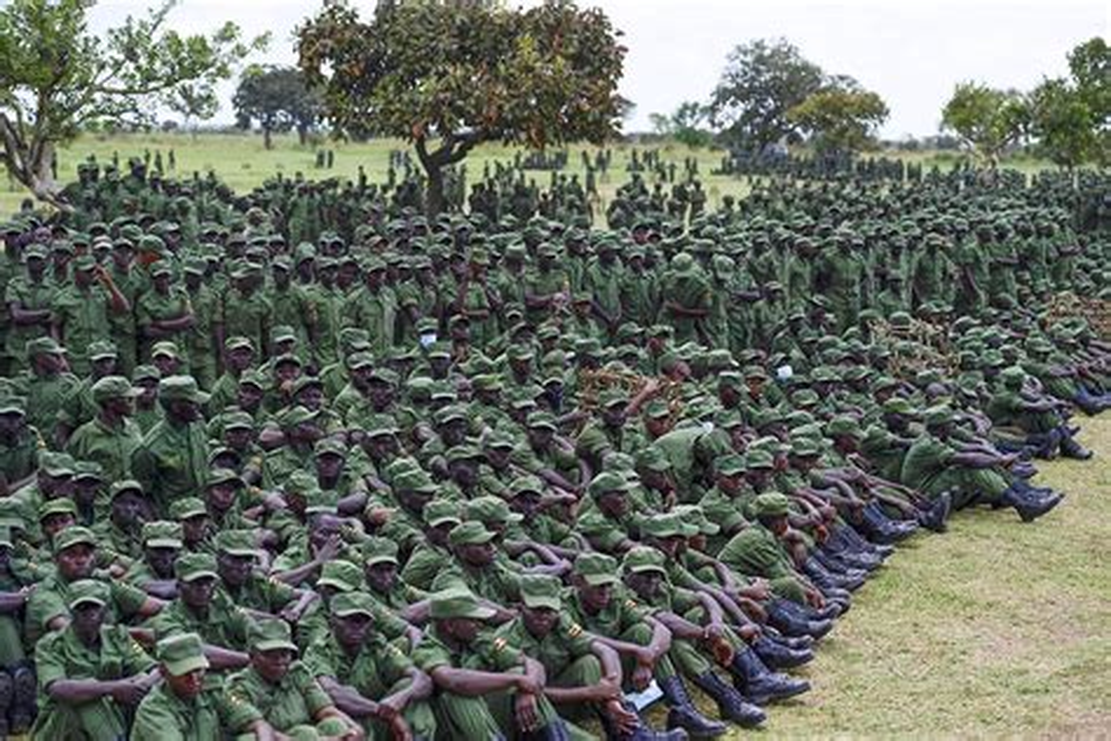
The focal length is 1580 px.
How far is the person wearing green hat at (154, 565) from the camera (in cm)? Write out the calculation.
Edges: (174, 521), (148, 594)
Real size ≈ 34.0 cm
Size in pixels = √((174 − 148)² + (594 − 521)²) = 77 px
Distance from the camera = focal length × real size ÷ size in pixels = 1580 × 34.0 ÷ 77 = 697.7 cm
